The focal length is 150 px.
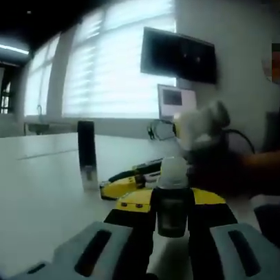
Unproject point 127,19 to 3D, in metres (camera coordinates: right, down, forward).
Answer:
(-0.239, -1.516, 1.393)

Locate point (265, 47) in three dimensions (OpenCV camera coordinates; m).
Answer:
(1.080, -0.816, 0.735)

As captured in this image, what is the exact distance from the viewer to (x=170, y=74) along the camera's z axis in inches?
36.31

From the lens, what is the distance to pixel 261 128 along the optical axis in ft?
2.879

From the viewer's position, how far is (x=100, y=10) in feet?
5.276

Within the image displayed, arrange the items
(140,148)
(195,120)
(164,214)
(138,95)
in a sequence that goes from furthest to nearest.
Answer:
(138,95)
(140,148)
(195,120)
(164,214)

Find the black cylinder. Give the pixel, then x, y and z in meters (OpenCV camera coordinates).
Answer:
[86, 154], at (-0.092, 0.025, 0.238)

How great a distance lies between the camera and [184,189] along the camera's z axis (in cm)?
9.6

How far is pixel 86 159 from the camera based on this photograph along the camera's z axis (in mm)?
239

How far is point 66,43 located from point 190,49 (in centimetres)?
234.4

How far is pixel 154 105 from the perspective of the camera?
1.350 m

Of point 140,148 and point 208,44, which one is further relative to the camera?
point 208,44

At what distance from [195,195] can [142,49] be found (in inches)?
39.26

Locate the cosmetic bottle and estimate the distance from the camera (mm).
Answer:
(172, 173), 108 mm

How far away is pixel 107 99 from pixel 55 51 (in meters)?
1.931

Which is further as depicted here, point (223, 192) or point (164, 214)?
point (223, 192)

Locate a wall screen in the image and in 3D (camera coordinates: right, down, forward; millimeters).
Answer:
[177, 53], at (248, -623, 895)

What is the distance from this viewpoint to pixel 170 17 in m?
1.145

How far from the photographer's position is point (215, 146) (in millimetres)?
164

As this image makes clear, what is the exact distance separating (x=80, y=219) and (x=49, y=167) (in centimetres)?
26.1
